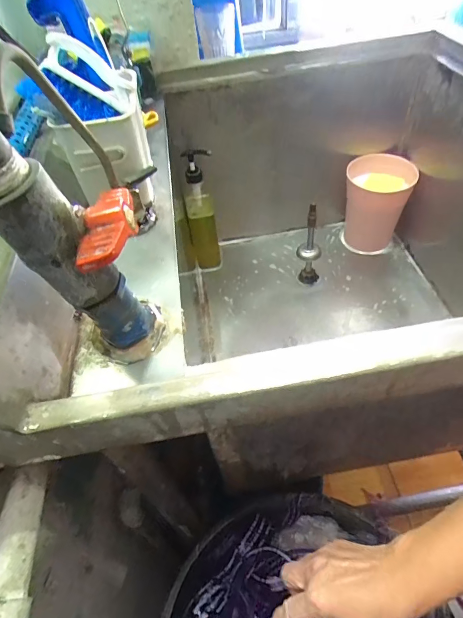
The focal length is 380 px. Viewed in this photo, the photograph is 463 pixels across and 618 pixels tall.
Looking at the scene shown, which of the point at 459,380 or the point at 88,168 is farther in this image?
the point at 88,168

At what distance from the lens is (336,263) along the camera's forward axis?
3.195 ft

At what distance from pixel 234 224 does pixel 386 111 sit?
53.0 cm

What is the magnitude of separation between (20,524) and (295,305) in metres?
0.68

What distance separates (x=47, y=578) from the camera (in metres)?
0.41

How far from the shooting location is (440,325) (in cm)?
31.6

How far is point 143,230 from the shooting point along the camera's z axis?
0.45 metres

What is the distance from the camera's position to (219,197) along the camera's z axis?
1.15 meters

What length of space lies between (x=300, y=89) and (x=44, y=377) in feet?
2.57

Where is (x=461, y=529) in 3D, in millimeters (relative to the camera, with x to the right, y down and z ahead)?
(190, 182, 315)

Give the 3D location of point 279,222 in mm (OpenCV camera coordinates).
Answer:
(158, -285, 1251)

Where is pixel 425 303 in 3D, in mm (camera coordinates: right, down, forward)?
(436, -12, 855)

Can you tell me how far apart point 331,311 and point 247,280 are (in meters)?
0.22

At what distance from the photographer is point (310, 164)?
1039mm

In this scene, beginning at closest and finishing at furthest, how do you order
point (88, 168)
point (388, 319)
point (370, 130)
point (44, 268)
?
point (44, 268), point (88, 168), point (388, 319), point (370, 130)

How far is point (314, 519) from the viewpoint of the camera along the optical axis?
56.2 centimetres

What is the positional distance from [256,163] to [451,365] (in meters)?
0.88

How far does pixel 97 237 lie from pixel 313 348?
186 millimetres

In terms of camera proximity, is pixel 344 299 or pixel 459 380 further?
pixel 344 299

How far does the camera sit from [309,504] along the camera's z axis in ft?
1.83

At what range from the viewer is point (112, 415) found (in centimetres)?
26.5

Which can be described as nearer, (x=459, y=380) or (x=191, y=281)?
(x=459, y=380)

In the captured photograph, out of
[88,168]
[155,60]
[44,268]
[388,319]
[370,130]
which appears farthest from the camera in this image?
[370,130]
